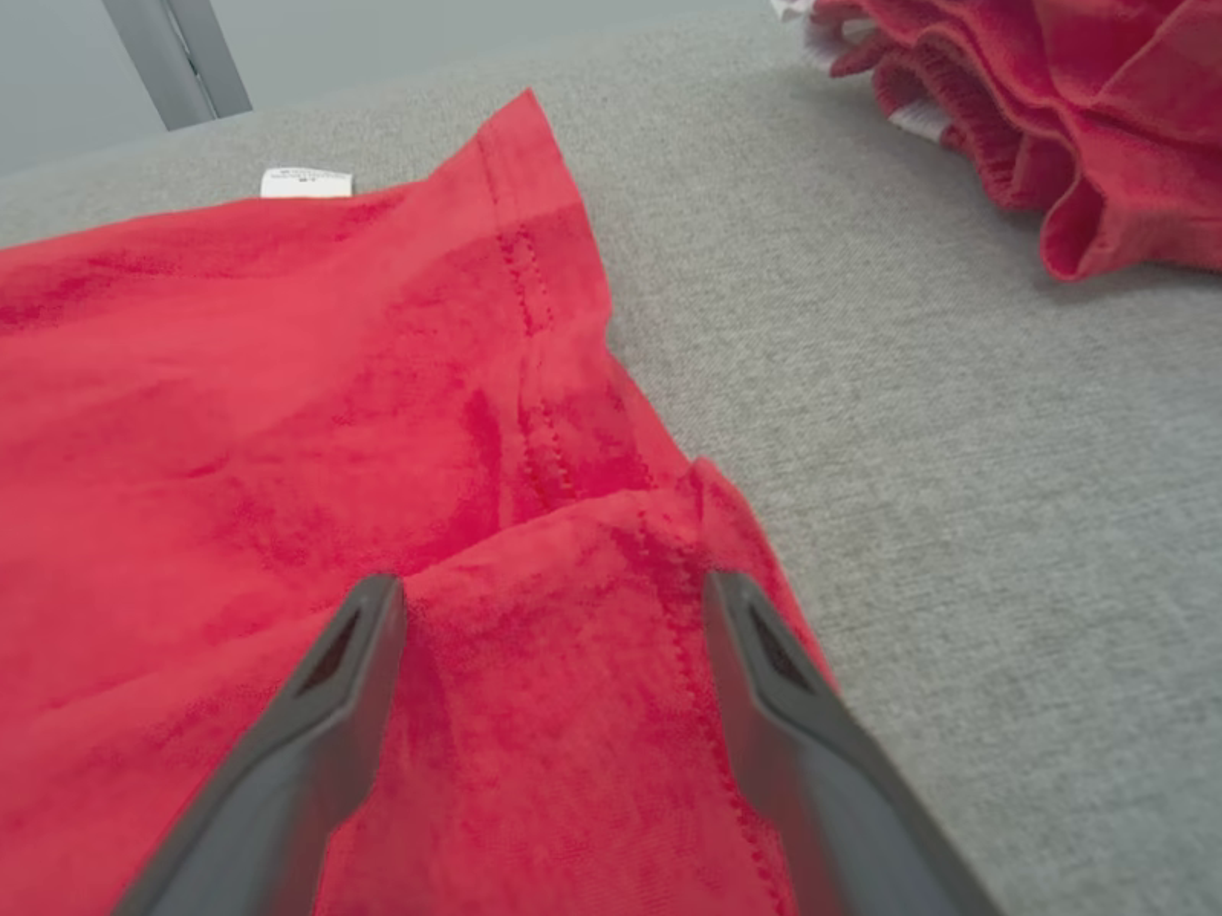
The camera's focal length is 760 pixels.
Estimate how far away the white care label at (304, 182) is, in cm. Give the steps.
Actual size ≈ 2.7 cm
Edges: (260, 182), (351, 182)
Size in pixels = 351 − 260 = 91 px
Distance = focal length × actual size ÷ size in pixels = 760 × 2.7 ÷ 91 = 22.5 cm
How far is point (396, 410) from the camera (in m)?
0.153
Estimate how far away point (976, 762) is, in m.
0.103
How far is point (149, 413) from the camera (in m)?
0.161
